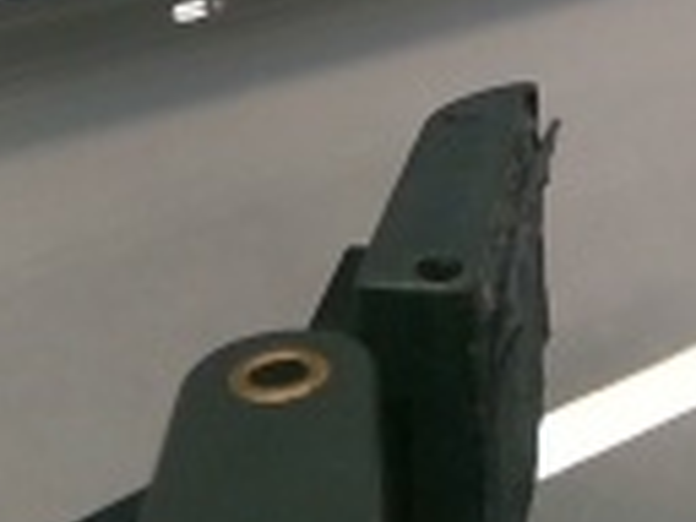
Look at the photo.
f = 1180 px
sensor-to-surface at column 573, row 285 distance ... 14 centimeters.
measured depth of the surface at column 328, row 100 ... 15 centimeters.
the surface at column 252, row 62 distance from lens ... 15 centimeters.
